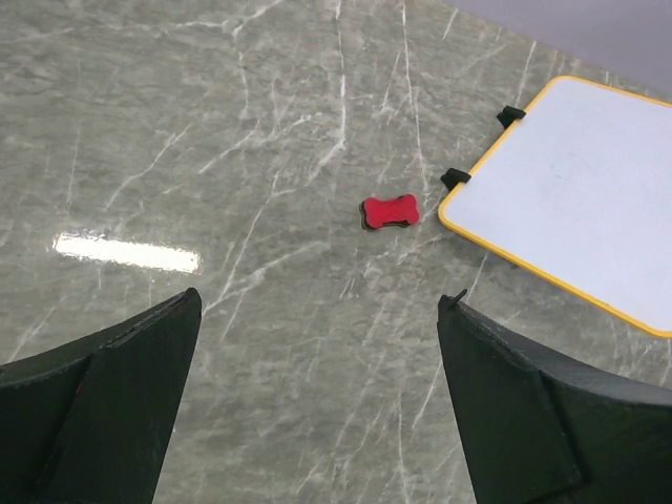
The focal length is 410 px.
Along the approach direction, how far is the red eraser past the fingertips? Answer in a sentence.
Answer:
Ignoring sideways offset, the red eraser is ahead of the fingertips along the gripper's pointing direction by 28.7 centimeters.
side-to-side offset of the red eraser from fingertips
Answer in a sentence.
Answer:
To line the gripper up with the red eraser, it needs to move 8.4 centimeters to the right.
